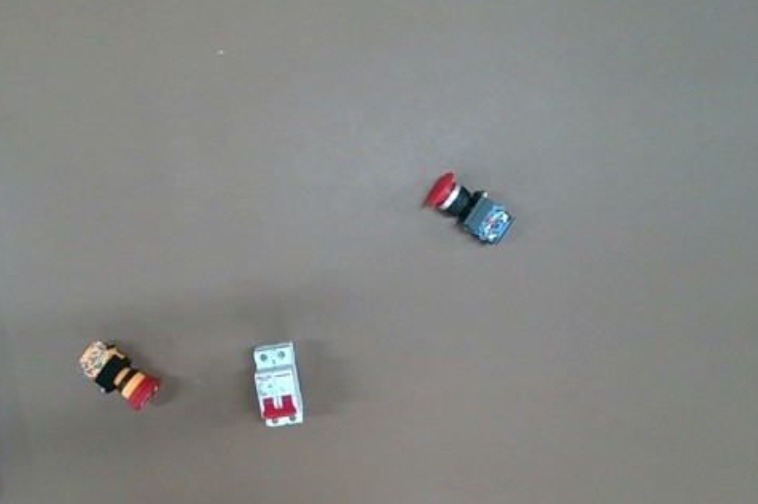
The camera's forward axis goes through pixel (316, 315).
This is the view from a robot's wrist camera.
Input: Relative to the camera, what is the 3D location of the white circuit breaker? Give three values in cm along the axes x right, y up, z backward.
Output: (-3.5, -7.1, -57.5)
